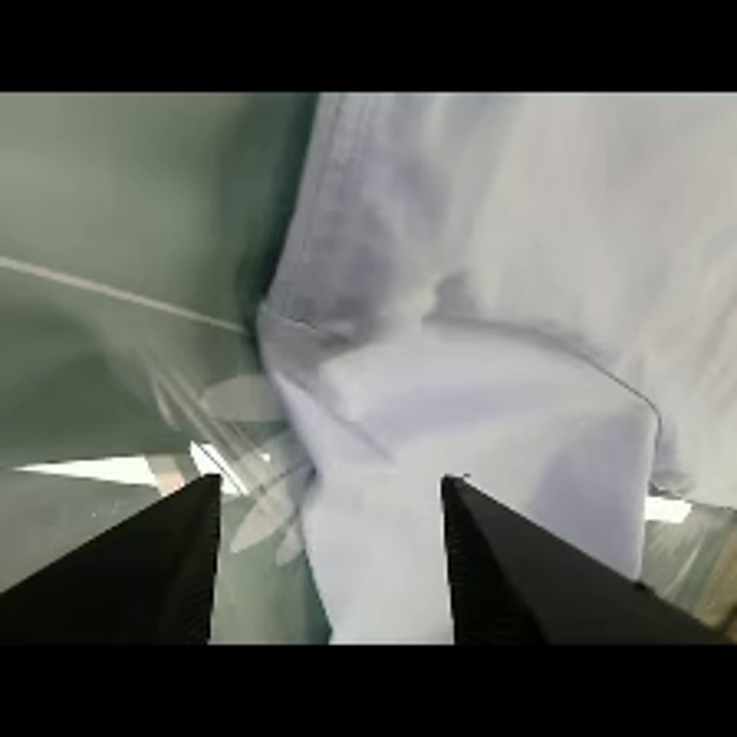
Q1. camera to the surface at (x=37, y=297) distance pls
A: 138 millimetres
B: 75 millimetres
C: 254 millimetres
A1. A

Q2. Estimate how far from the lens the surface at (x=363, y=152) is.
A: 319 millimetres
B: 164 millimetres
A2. B

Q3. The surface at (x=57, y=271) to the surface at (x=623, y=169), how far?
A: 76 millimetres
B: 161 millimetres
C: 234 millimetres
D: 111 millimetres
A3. B

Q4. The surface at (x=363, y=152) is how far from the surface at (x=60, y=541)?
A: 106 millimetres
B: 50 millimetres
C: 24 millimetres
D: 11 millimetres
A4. A

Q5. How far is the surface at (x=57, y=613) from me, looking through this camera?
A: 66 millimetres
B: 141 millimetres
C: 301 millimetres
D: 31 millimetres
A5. A

